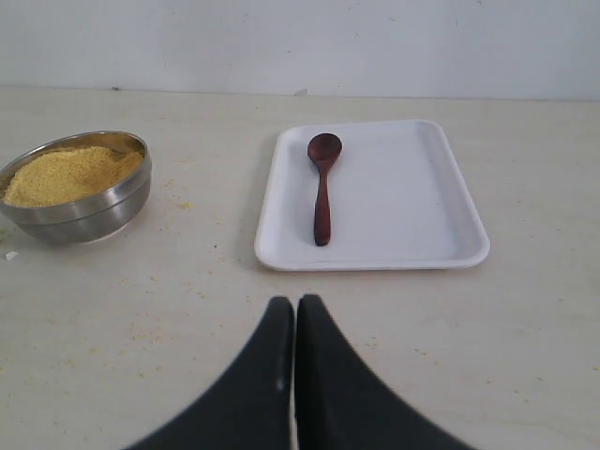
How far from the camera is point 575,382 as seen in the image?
0.941 feet

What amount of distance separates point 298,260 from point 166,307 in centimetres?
11.4

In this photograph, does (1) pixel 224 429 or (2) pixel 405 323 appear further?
(2) pixel 405 323

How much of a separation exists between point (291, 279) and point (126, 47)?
52.2 cm

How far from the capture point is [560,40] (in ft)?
1.839

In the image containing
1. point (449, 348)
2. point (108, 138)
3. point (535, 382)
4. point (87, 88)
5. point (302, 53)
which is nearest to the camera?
point (535, 382)

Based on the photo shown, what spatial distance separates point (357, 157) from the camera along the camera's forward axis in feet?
1.746

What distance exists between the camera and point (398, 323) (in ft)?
1.099

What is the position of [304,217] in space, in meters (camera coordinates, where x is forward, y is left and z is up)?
(0.447, -0.006, -0.012)

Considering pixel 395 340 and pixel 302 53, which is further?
pixel 302 53

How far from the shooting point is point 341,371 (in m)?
0.081

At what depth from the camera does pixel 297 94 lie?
0.692 m

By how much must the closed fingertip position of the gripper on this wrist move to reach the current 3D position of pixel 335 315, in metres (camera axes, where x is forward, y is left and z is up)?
(0.226, -0.028, -0.051)

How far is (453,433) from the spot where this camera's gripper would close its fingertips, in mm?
200

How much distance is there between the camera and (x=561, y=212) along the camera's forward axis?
42.2 cm

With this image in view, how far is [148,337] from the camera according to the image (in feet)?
1.133

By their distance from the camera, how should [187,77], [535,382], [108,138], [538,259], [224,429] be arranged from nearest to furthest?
[224,429], [535,382], [538,259], [108,138], [187,77]

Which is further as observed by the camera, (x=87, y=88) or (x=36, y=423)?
(x=87, y=88)

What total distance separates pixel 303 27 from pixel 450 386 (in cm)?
49.7

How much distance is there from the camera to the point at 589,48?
1.830 ft

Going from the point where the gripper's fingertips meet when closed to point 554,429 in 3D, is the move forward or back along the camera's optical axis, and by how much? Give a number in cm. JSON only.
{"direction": "forward", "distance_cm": 14.5}

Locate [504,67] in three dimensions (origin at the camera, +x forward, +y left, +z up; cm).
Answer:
(59.7, -26.5, 17.6)

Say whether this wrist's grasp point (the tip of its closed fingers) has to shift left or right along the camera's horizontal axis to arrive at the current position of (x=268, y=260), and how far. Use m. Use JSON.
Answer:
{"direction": "left", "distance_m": 0.024}

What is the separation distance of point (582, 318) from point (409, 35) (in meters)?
0.410

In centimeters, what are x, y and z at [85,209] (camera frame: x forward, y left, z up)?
(39.4, 18.0, -0.4)

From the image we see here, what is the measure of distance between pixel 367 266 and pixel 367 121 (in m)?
0.284

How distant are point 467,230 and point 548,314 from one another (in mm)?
98
